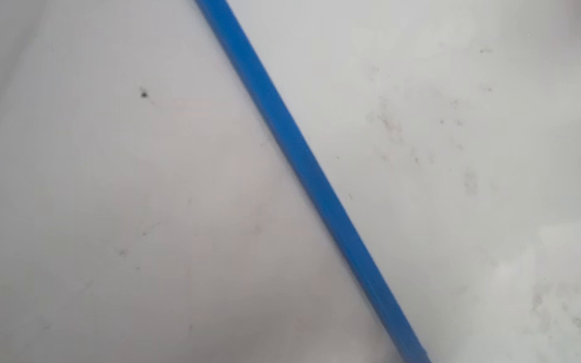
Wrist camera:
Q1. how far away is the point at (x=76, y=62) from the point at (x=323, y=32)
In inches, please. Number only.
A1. 2.4

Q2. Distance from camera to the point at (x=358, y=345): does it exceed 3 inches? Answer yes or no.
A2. yes

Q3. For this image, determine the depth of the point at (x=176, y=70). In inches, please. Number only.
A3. 4.3

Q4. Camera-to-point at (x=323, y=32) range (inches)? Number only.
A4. 4.8

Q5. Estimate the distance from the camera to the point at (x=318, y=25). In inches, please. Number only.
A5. 4.7

